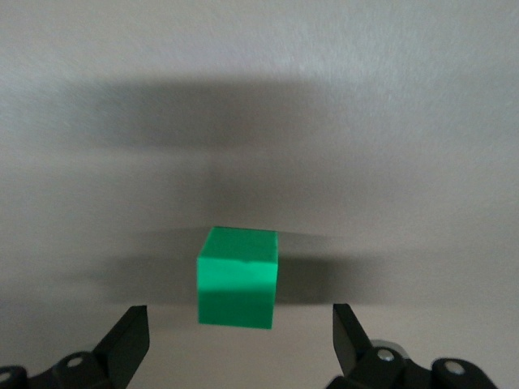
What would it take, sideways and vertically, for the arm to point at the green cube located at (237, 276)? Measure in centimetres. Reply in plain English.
Jog 0.0 cm left and 2.6 cm up.
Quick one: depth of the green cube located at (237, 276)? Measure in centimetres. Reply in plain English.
About 14.1 cm from the camera.
